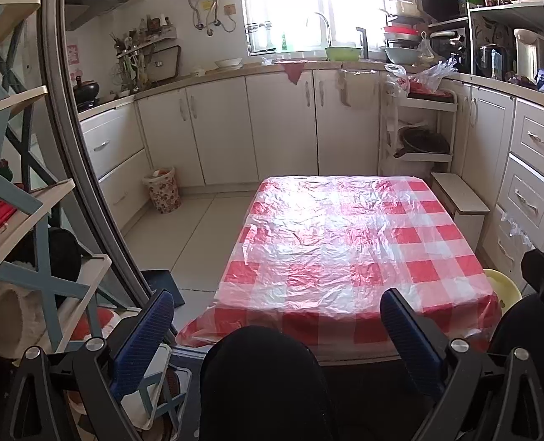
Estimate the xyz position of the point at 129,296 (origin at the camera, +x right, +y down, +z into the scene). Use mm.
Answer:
(-389, 207, 601)

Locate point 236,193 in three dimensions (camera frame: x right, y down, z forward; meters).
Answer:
(-0.235, -0.181, 1.677)

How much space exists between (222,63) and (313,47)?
69.1 centimetres

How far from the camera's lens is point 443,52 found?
43.86 inches

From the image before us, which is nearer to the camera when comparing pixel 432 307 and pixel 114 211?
pixel 432 307

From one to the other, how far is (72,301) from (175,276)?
0.79 metres

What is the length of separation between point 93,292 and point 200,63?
6.211 feet

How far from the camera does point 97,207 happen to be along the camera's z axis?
1.588ft

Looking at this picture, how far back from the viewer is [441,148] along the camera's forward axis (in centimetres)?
111.0

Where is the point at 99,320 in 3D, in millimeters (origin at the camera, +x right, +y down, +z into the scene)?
(-357, 207, 416)

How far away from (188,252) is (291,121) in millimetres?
897

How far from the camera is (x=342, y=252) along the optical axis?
477mm

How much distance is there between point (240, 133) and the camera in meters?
1.45

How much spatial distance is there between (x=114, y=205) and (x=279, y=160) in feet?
3.31

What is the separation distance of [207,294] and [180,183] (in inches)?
37.64

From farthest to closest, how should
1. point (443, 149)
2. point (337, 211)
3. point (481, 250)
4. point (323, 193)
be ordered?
1. point (443, 149)
2. point (481, 250)
3. point (323, 193)
4. point (337, 211)

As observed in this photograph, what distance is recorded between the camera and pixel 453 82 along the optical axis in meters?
0.92

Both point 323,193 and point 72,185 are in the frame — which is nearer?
point 72,185

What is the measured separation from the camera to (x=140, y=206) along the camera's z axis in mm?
1503

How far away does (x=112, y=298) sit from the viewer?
0.49m

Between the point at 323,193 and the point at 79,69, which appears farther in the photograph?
the point at 79,69

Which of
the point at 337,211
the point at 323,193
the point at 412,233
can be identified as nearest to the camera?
the point at 412,233

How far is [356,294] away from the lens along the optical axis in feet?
1.26
